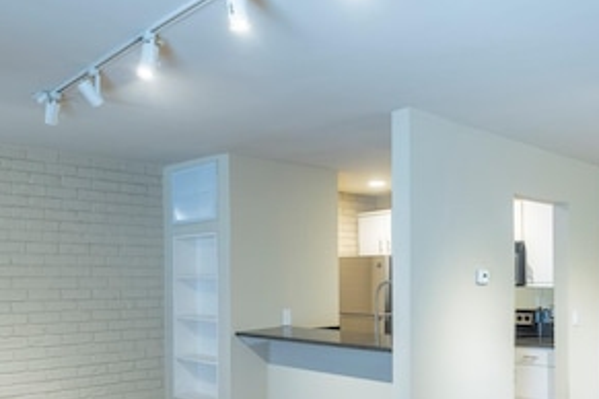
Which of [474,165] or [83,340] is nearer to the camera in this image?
[474,165]

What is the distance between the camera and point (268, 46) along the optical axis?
8.76 ft

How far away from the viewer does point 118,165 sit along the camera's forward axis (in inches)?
209

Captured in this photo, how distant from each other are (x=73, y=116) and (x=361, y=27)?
218cm

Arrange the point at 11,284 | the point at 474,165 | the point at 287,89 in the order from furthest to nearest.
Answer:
the point at 11,284 > the point at 474,165 > the point at 287,89

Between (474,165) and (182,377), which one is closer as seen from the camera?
(474,165)

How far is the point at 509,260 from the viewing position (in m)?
4.10

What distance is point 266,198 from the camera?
5048mm

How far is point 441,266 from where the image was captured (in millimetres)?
3580

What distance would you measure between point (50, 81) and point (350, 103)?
4.97 ft

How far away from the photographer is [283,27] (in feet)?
8.07

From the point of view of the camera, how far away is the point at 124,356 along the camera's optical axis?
5.13 m

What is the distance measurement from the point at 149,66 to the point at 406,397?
2154 mm

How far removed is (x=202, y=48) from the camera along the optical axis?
8.96 ft

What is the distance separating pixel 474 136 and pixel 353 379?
184 centimetres

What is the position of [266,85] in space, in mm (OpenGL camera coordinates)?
(-148, 555, -3203)

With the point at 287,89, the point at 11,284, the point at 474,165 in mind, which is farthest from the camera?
the point at 11,284

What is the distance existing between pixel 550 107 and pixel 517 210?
7.01 ft

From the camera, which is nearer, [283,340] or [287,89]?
[287,89]

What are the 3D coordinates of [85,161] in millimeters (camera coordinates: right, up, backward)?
(-1658, 273, -5129)

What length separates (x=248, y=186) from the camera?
16.2 feet

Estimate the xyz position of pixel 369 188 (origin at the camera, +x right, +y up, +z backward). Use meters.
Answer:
(0.75, 0.10, -6.44)

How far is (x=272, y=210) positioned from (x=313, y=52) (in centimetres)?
248
